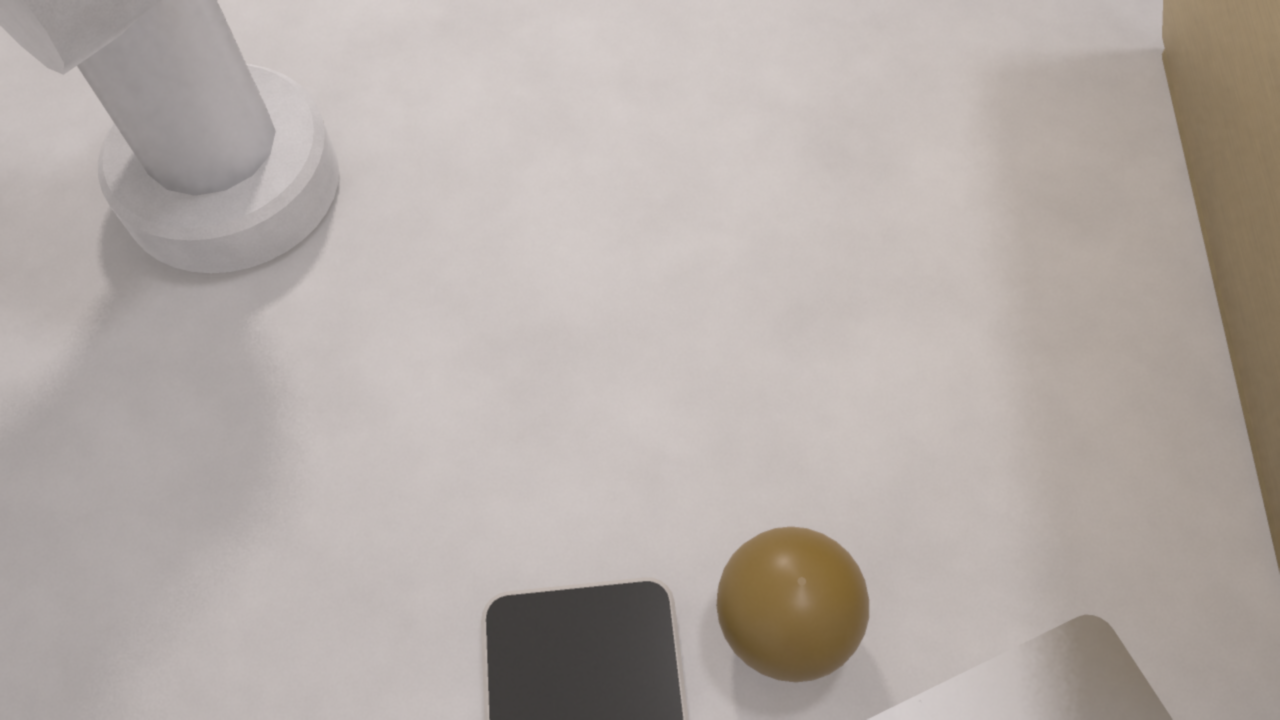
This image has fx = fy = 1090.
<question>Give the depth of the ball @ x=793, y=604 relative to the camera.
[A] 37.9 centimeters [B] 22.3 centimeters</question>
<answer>A</answer>
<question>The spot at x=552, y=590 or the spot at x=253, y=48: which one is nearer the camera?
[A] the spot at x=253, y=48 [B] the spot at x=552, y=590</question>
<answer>B</answer>
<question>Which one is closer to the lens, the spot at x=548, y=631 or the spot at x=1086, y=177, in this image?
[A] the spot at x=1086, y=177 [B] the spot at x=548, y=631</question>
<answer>B</answer>
